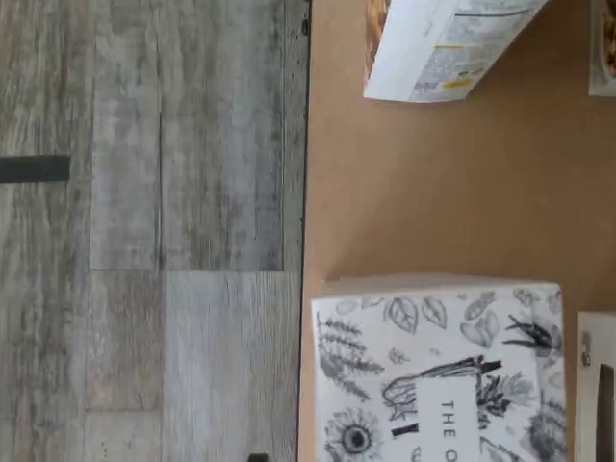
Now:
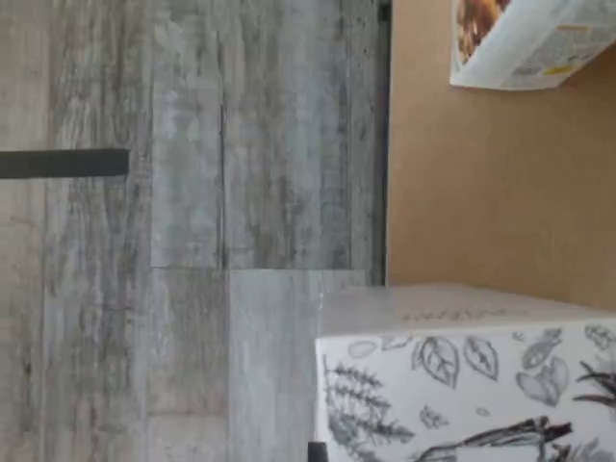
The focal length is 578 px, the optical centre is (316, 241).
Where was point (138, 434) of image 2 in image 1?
[76, 429]
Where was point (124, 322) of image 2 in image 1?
[63, 322]
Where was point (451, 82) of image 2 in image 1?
[365, 94]
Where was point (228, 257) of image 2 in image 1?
[165, 259]
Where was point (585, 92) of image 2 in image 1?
[490, 105]
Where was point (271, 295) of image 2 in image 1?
[207, 296]
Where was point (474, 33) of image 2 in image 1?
[371, 50]
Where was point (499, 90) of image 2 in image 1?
[409, 103]
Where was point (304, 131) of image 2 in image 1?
[239, 138]
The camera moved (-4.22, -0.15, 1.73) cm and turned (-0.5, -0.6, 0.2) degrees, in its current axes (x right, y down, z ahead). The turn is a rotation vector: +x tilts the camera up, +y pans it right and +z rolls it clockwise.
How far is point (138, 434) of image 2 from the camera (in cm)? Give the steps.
Match in image 1: (76, 429)
Lens distortion: small
Corrected for the turn = (76, 429) rotated by (0.5, 0.6, -0.2) degrees = (84, 423)
Shift in x = 84 - 138 = -54 px
Pixels from centre = 84 - 316 = -232 px
Depth = (focal length · move right - pixels from centre · move ahead) / shift = (578 · (-4.22) - (-232) · 1.73) / (-54) = (-2439.16 - (-401.36)) / (-54) = -2037.8 / (-54) = 37.7 cm
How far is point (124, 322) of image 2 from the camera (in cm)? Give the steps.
Match in image 1: (63, 322)
Lens distortion: small
Corrected for the turn = (63, 322) rotated by (0.5, 0.6, -0.2) degrees = (71, 317)
Shift in x = 71 - 124 = -53 px
Pixels from centre = 71 - 316 = -245 px
Depth = (focal length · move right - pixels from centre · move ahead) / shift = (578 · (-4.22) - (-245) · 1.73) / (-53) = (-2439.16 - (-423.85)) / (-53) = -2015.31 / (-53) = 38.0 cm
